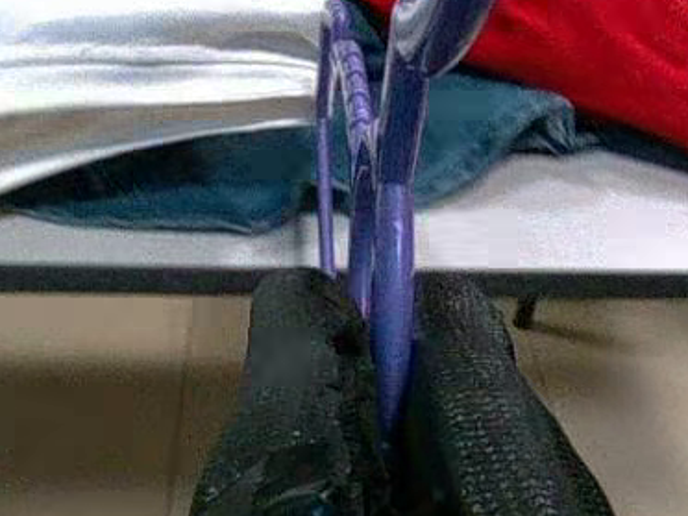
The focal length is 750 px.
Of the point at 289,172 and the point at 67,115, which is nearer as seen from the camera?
the point at 67,115

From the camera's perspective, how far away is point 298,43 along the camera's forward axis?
10.48 inches

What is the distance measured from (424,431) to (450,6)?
0.036 meters

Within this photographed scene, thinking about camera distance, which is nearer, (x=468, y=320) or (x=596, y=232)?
(x=468, y=320)

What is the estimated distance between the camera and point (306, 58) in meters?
0.270

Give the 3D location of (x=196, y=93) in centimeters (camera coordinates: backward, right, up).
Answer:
(-26.3, -5.3, 5.9)

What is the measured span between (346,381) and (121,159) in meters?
0.273

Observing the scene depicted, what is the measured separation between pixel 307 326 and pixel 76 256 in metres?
0.235

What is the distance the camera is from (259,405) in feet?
0.218

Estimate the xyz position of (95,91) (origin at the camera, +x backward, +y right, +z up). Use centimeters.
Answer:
(-25.8, -8.9, 6.0)

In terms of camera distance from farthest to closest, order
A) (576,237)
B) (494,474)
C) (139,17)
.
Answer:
(576,237)
(139,17)
(494,474)

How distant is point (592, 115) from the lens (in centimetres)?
36.5

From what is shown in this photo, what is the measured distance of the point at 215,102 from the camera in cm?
26.4

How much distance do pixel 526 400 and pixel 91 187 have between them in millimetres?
273

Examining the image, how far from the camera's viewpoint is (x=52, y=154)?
0.279 meters

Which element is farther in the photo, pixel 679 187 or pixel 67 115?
pixel 679 187

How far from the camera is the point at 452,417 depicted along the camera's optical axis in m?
0.065

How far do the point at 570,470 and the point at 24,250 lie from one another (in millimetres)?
268

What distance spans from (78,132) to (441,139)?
161 millimetres

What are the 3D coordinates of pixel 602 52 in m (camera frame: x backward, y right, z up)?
(-0.353, 0.123, 0.098)

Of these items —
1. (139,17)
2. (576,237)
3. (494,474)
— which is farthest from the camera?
(576,237)

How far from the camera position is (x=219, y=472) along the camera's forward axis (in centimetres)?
6.3

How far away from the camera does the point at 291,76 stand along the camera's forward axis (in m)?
0.269
